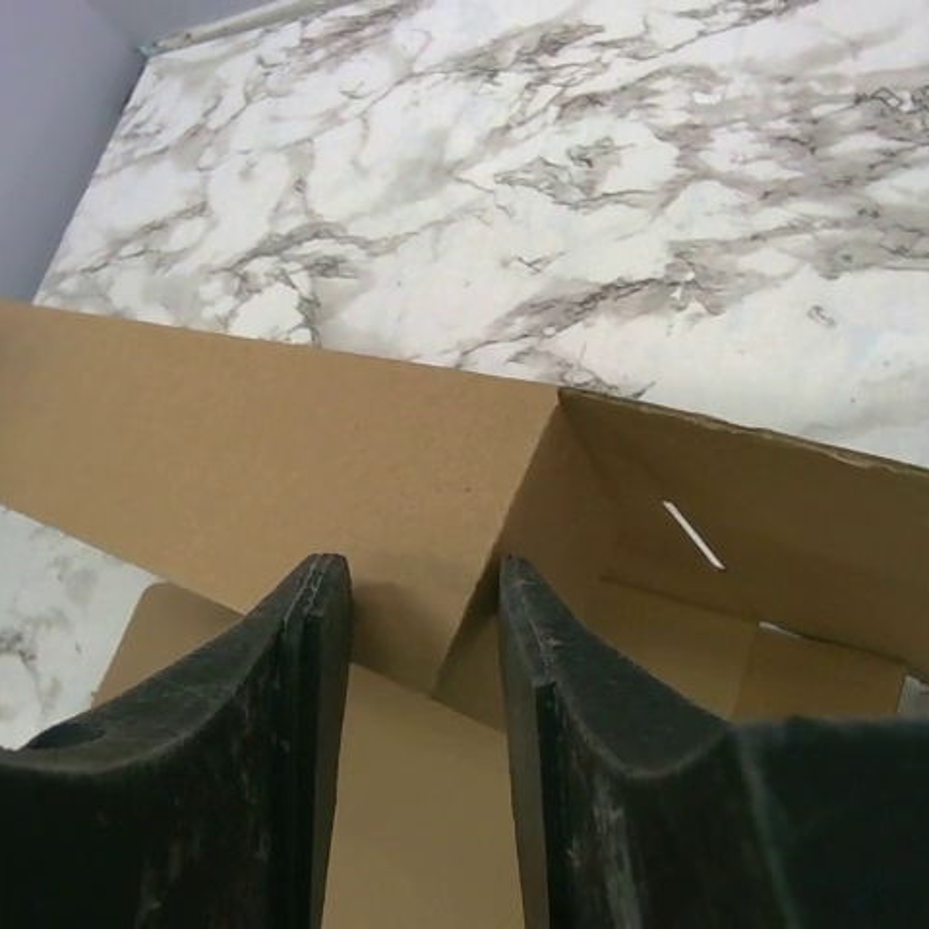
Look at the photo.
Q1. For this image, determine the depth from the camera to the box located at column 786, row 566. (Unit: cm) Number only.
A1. 21.9

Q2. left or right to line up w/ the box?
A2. right

